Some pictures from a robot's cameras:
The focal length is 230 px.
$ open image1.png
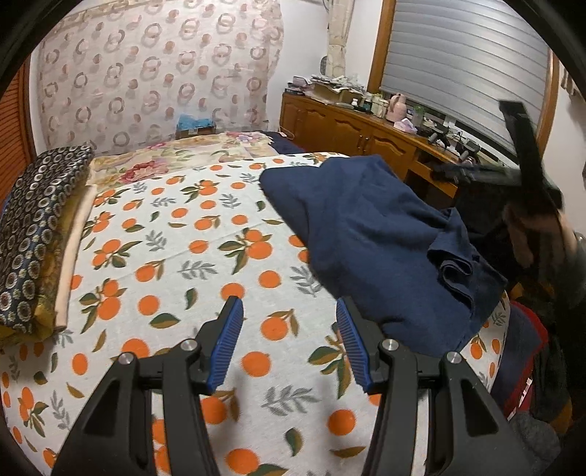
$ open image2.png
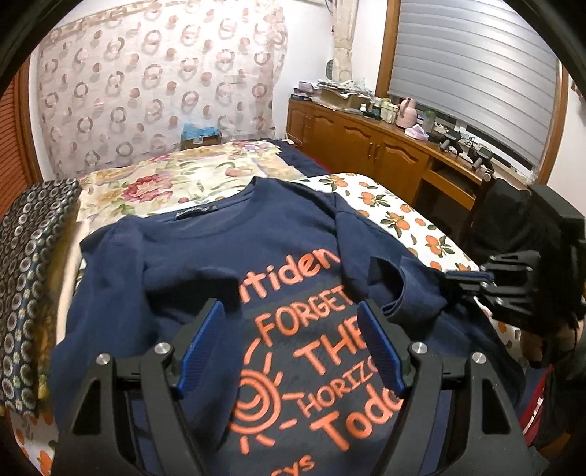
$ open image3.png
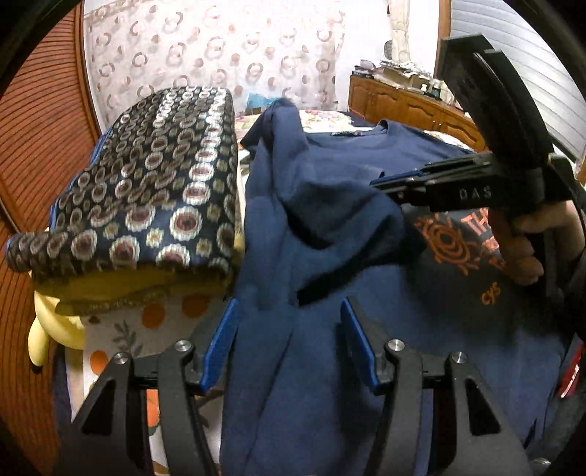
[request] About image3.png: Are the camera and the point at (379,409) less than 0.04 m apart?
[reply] no
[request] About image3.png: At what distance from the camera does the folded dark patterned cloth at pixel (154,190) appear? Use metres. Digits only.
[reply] 0.11
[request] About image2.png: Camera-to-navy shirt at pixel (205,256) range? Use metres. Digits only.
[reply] 0.23
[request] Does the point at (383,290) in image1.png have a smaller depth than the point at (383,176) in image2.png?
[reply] yes
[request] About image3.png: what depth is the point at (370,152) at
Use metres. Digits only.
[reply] 0.28
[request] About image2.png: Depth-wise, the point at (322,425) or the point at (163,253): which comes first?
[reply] point at (322,425)
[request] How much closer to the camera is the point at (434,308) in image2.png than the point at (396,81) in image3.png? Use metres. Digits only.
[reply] 1.13
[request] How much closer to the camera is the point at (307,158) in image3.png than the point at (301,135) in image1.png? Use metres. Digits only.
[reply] 1.72
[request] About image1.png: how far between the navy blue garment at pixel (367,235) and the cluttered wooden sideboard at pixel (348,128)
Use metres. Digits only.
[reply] 1.48
